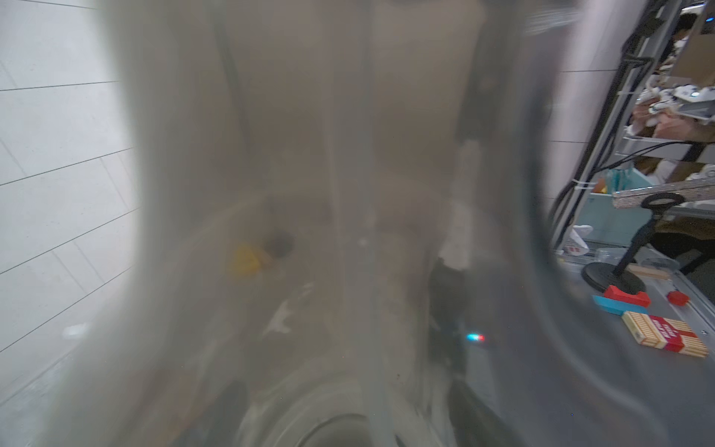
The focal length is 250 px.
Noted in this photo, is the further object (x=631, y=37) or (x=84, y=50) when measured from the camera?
(x=84, y=50)

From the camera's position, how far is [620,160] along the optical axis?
0.503m

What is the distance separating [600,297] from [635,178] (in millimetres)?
309

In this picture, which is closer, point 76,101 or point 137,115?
point 76,101

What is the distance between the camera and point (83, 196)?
1.767ft

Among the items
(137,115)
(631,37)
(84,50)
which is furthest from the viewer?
(137,115)

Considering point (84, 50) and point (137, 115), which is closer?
point (84, 50)

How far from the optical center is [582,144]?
21.32 inches

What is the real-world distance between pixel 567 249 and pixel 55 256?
1.190 m

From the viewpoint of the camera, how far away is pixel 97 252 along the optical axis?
576mm

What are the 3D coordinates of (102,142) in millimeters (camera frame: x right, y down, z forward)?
(-538, -190, 549)

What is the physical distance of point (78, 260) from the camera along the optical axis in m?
0.548

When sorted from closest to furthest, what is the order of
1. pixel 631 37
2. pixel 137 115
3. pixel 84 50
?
pixel 631 37, pixel 84 50, pixel 137 115

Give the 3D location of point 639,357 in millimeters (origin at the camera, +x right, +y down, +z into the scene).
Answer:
(543, 212, 463)

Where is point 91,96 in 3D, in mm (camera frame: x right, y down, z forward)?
(-531, -270, 520)

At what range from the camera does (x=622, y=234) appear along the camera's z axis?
2.149 ft

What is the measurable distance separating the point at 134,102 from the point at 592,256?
1202 millimetres

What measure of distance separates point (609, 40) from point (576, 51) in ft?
0.152

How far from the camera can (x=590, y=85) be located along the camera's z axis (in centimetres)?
49.0

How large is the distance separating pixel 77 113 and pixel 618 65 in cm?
104.8

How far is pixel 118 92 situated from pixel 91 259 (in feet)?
1.173

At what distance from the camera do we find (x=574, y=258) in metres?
0.657

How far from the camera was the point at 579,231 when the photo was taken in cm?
66.3
